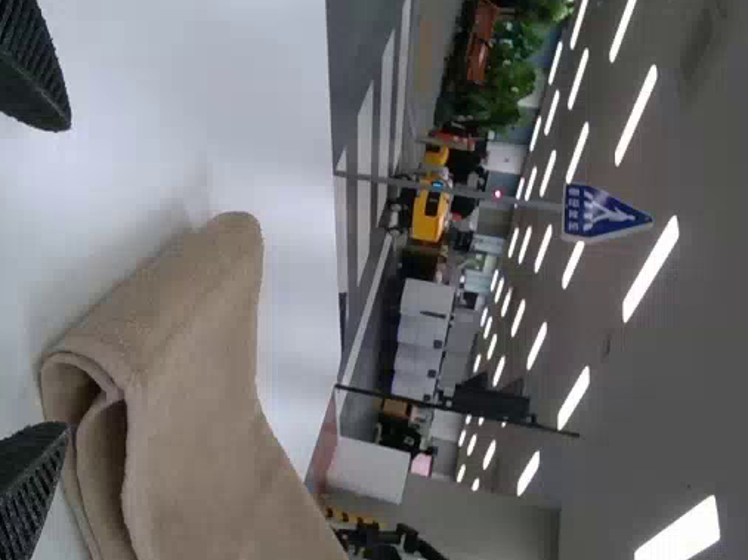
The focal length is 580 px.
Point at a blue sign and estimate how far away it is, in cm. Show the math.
Pixel: (595, 214)
Edge pixels: (562, 211), (650, 218)
Apparent span = √((650 - 562)² + (218 - 211)²) = 88 px
Physical span ≈ 47.6 cm
Distance = focal length × physical span / apparent span = 580 × 47.6 / 88 = 313.7 cm
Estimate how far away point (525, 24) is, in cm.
1053.3
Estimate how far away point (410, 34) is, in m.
6.297
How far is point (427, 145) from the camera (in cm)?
898.8
